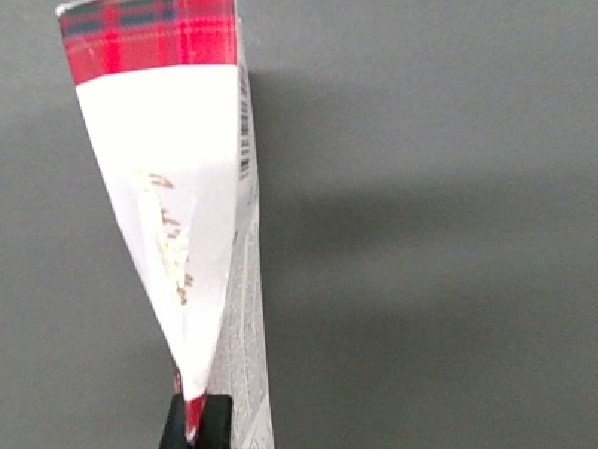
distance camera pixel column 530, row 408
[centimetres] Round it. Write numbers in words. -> Thirty-two centimetres.
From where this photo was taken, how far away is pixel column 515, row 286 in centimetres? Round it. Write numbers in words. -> Thirty-one centimetres.
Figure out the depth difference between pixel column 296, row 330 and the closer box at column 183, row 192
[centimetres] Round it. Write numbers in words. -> Seventeen centimetres.
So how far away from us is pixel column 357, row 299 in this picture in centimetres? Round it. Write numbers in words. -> Thirty centimetres.
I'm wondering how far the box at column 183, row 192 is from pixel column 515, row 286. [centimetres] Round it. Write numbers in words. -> Twenty-two centimetres.
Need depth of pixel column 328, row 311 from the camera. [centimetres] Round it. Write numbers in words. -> Thirty centimetres.
